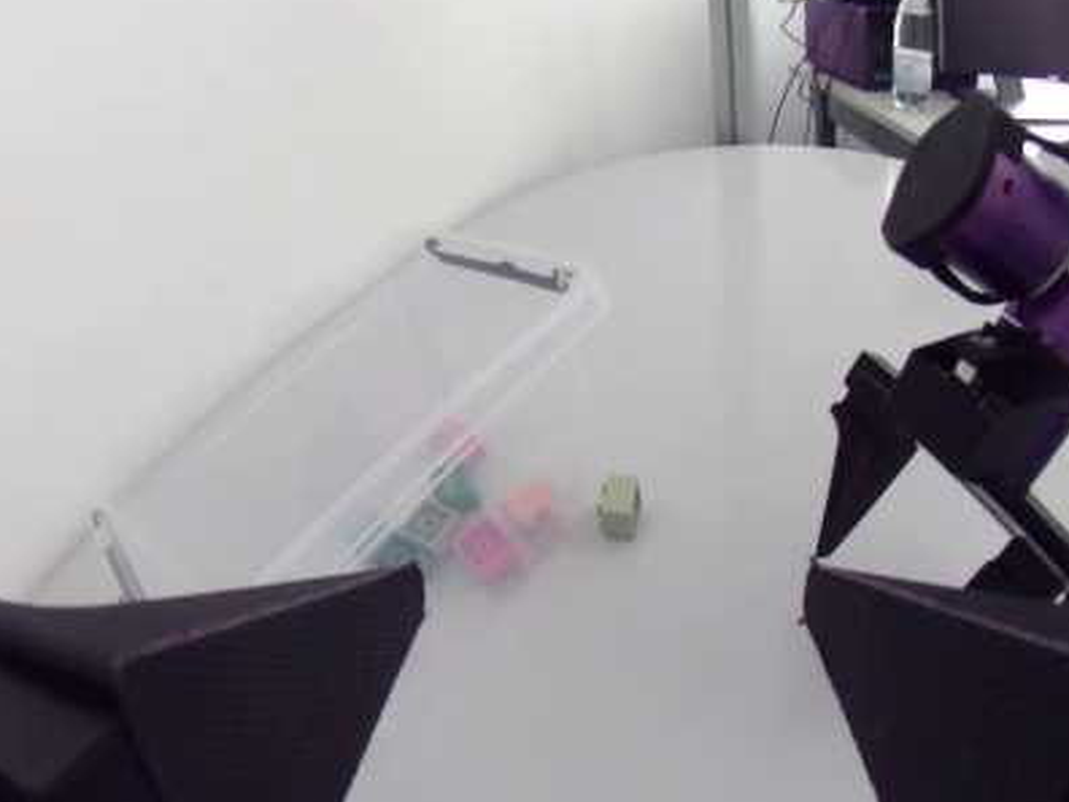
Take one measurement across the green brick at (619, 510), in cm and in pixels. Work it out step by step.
True size ≈ 4.5 cm
Edge pixels: (619, 473), (619, 541)
Size in the image = 541 - 473 = 68 px
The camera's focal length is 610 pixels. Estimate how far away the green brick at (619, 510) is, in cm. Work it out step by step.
Distance from the camera = focal length * true size / size in the image = 610 * 4.5 / 68 = 40.4 cm
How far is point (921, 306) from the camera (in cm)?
55.2
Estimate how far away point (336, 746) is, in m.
0.071
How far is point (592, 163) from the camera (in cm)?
100.1
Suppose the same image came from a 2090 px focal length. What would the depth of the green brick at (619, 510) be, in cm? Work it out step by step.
Distance from the camera = focal length * true size / size in the image = 2090 * 4.5 / 68 = 138.3 cm
